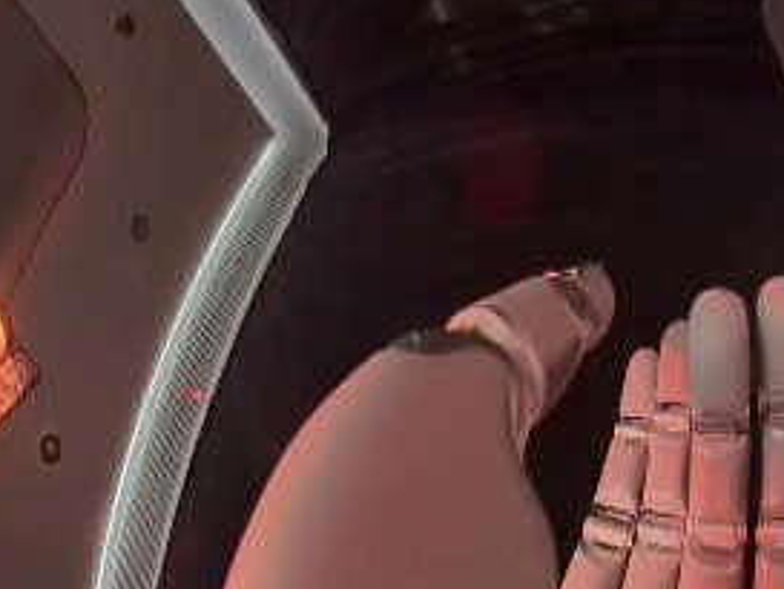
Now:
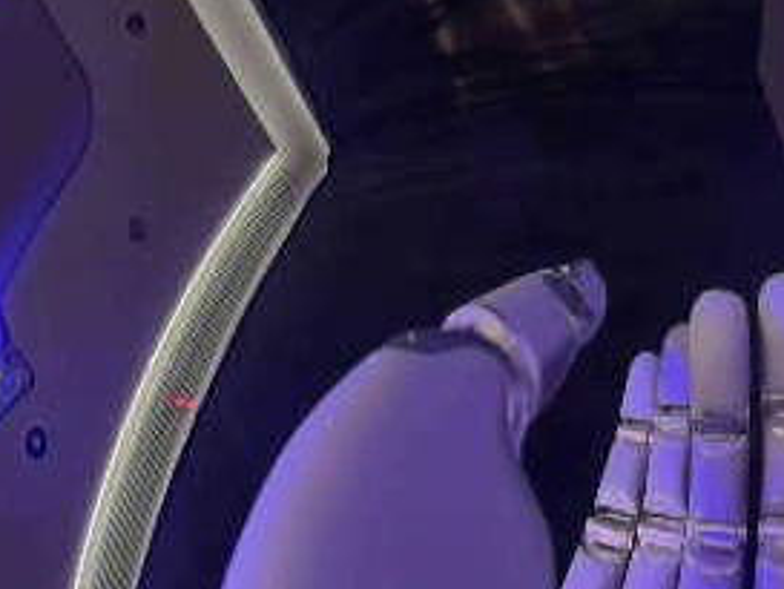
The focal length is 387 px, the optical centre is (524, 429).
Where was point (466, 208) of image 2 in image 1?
[469, 175]
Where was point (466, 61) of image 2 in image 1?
[460, 29]
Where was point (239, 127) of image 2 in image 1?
[236, 117]
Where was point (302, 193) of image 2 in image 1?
[303, 178]
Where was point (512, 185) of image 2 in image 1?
[515, 149]
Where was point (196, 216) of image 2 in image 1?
[197, 211]
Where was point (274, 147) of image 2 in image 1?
[272, 134]
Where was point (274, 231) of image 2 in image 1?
[276, 217]
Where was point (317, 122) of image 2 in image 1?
[314, 105]
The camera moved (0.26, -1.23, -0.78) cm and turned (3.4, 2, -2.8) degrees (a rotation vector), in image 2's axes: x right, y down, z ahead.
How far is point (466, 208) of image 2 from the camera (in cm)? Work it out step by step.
Same point in image 1: (469, 175)
Lens distortion: too large to triangulate
Estimated depth ~ 90.6 cm
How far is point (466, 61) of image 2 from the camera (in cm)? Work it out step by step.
Same point in image 1: (460, 29)
Lens distortion: too large to triangulate
Estimated depth ~ 99.7 cm
